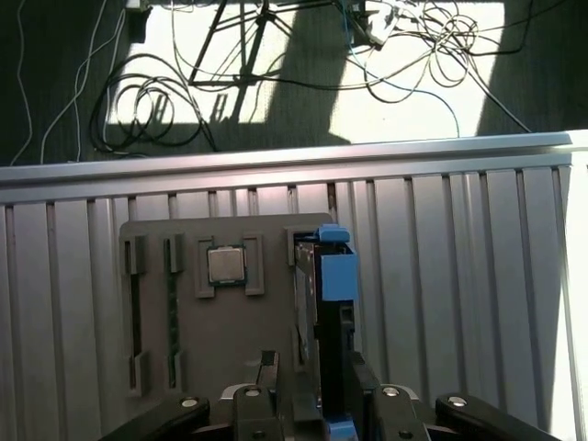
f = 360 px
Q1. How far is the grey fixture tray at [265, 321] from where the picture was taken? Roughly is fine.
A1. 14 in or so.

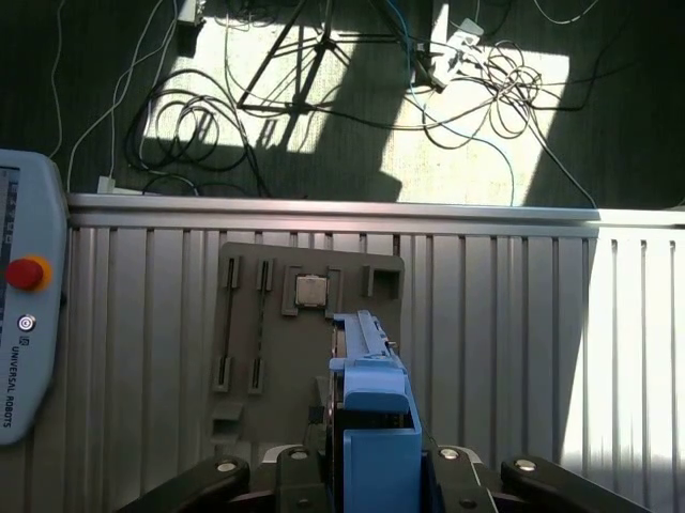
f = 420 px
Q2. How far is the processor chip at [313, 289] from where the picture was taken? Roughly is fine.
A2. 18 in or so.

